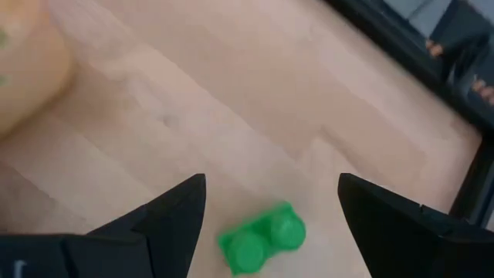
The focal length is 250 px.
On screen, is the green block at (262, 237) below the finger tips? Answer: yes
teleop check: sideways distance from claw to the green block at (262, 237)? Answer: 0.001 m to the left
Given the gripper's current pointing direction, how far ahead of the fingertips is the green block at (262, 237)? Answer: 0.039 m
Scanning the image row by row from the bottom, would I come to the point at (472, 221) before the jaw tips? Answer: yes
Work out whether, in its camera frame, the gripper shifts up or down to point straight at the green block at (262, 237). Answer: down
